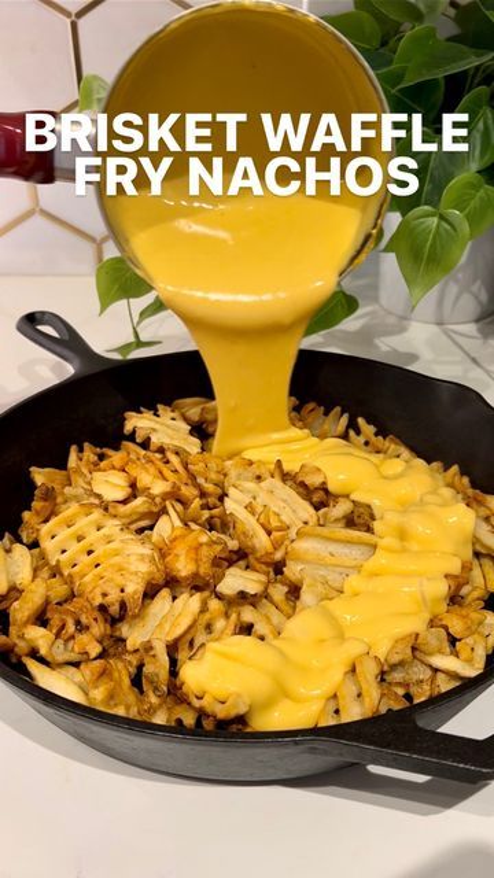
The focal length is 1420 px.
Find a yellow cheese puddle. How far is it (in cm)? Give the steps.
Location: (365, 598)
Edges: (247, 719), (437, 475)
Apparent size = √((437 - 247)² + (719 - 475)²) = 309 px
Real size ≈ 18.8 cm
Distance from the camera = focal length × real size / apparent size = 1420 × 18.8 / 309 = 86.4 cm
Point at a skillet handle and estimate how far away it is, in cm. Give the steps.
Location: (62, 342)
Edges: (21, 317), (103, 368)
Apparent size = √((103 - 21)² + (368 - 317)²) = 97 px
Real size ≈ 7.1 cm
Distance from the camera = focal length × real size / apparent size = 1420 × 7.1 / 97 = 103.9 cm
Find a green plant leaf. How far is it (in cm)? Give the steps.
Location: (428, 247)
Edges: (412, 302), (446, 210)
Apparent size = √((446 - 412)² + (302 - 210)²) = 98 px
Real size ≈ 7.0 cm
Distance from the camera = focal length × real size / apparent size = 1420 × 7.0 / 98 = 101.4 cm
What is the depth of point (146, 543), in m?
0.910
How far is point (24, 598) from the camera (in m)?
0.880
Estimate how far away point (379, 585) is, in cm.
87.8
